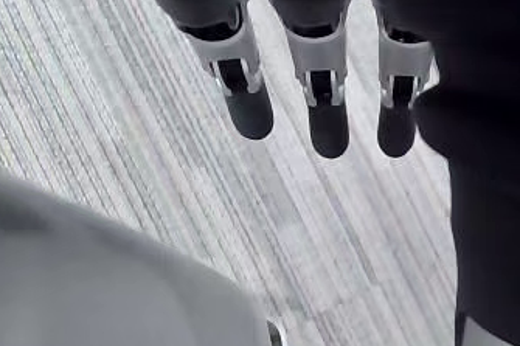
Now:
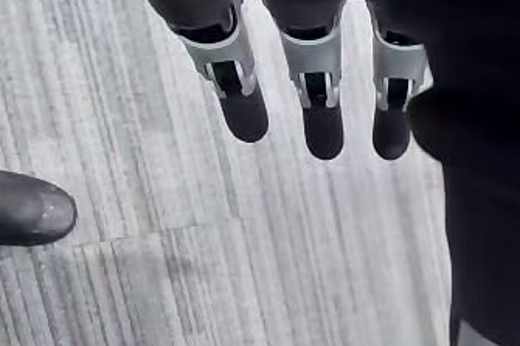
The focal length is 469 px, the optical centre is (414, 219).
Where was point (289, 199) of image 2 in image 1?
[418, 253]
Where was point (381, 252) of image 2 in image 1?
hidden
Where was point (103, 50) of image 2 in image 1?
[226, 165]
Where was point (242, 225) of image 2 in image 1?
[383, 291]
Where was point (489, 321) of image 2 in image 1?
on the gripper
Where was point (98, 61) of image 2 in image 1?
[225, 176]
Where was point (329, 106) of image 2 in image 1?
on the gripper
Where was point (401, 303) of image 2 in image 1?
out of view
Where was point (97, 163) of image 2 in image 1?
[246, 270]
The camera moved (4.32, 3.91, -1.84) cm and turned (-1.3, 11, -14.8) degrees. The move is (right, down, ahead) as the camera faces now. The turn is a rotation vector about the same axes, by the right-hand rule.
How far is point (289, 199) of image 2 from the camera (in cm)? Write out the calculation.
Match in image 1: (418, 253)
Lens distortion: small
Corrected for the turn = (418, 253) rotated by (1.3, -11, 14.8) degrees = (320, 231)
Disparity in y = 231 - 199 = 32 px
Pixels from centre = 231 - 219 = 12 px
Depth = (focal length · move down - pixels from centre · move ahead) / disparity = (469 · 3.91 - 12 · (-1.84)) / 32 = (1833.79 - (-22.08)) / 32 = 1855.87 / 32 = 58.0 cm
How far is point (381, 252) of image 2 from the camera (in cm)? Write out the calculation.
Match in image 1: hidden, so can't triangulate
Depth by eye ≈ 67.2 cm
